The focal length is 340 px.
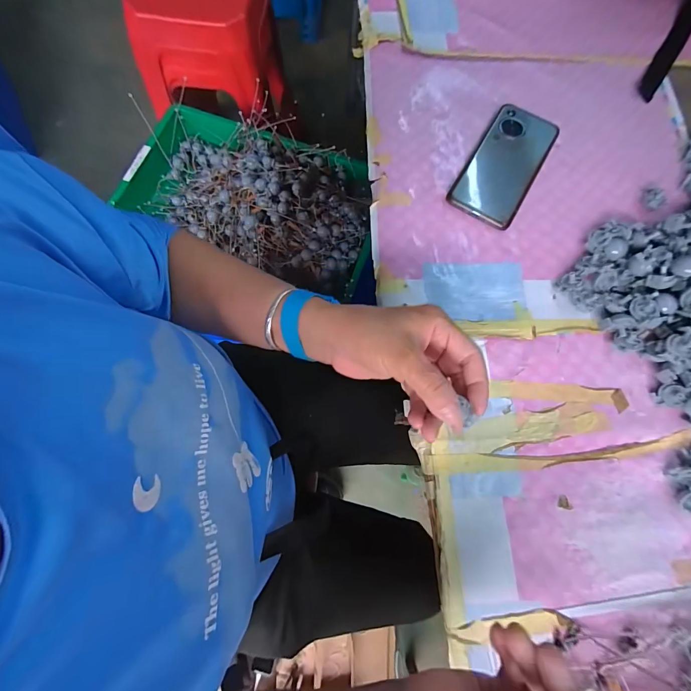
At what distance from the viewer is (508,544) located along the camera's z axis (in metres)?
0.31

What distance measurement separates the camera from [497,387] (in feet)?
1.10

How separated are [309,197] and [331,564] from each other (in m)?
0.68

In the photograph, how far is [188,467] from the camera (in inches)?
9.49

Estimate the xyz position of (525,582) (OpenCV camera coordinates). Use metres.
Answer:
(0.157, 0.207, 0.298)

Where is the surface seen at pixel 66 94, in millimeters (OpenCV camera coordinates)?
(-1206, -1086, 1482)

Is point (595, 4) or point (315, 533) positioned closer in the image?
point (315, 533)

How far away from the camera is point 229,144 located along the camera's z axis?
0.80m

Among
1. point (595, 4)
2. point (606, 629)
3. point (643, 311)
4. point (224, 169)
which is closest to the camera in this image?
point (606, 629)

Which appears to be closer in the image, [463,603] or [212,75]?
[463,603]

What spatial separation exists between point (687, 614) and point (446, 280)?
1.185ft

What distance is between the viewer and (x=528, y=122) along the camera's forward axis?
1.359 ft

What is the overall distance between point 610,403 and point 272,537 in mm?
362

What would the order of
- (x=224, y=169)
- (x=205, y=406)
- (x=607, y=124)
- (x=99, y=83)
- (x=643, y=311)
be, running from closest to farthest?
(x=205, y=406)
(x=643, y=311)
(x=607, y=124)
(x=224, y=169)
(x=99, y=83)

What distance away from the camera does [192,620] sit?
8.15 inches

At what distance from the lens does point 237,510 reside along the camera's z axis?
0.27 metres

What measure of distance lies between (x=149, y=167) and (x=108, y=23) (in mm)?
1033

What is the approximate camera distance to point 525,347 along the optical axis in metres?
0.35

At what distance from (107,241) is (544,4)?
0.66 metres

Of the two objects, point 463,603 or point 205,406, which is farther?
point 463,603

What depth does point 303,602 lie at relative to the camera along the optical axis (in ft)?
1.60

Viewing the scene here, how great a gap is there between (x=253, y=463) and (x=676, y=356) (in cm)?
41.4

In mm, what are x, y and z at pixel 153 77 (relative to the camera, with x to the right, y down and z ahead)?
(-486, -677, 867)
